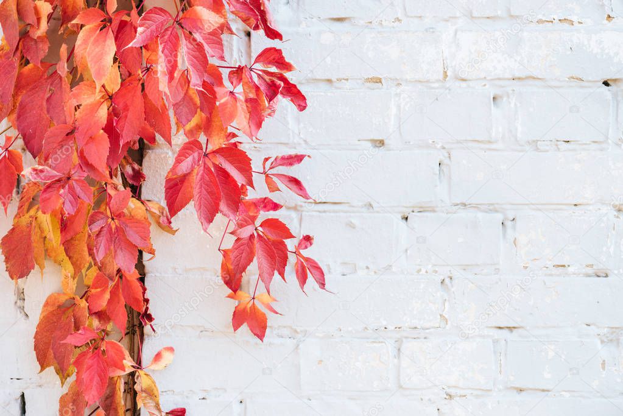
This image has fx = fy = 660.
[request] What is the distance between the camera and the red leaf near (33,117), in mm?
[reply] About 773 mm.
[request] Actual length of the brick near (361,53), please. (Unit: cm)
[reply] About 25.1 cm.
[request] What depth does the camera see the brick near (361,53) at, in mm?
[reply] About 873 mm.
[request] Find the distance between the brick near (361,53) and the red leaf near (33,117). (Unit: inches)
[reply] About 16.4 in.
